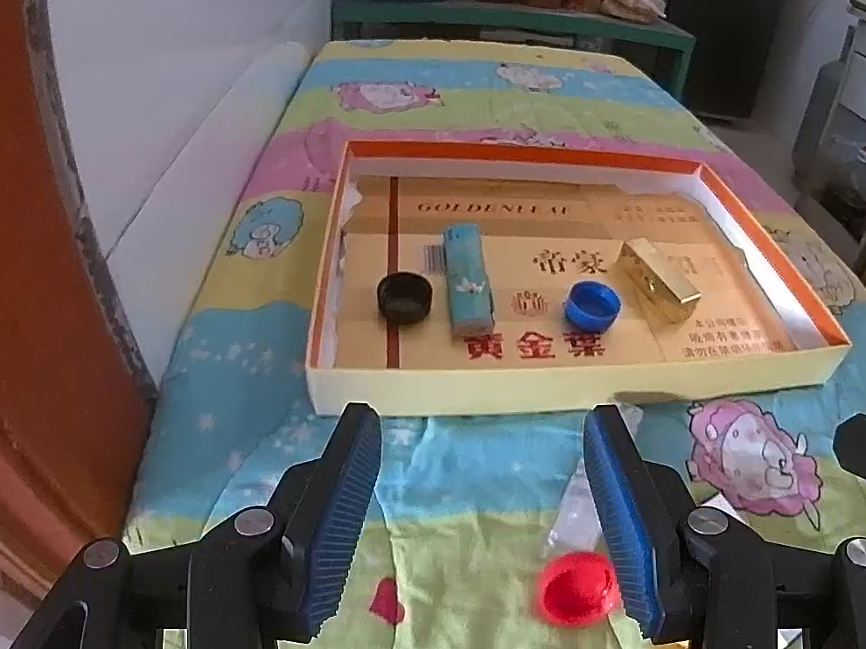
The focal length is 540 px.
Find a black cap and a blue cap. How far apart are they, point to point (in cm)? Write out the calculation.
Black cap: pixel (405, 297), depth ≈ 28.8 cm
Blue cap: pixel (593, 304), depth ≈ 31.1 cm
Difference in the image plane ≈ 10.6 cm
Depth difference = 31.1 - 28.8 = 2.3 cm
Total distance = √(difference in the image plane² + depth difference²) = √(10.6² + 2.3²) = 10.8 cm
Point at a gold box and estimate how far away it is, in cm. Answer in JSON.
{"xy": [659, 282], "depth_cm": 31.9}
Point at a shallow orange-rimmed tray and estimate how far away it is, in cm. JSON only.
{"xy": [567, 392], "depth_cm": 24.3}
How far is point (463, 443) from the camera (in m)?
0.232
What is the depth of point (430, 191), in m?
0.401
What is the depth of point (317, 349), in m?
0.234
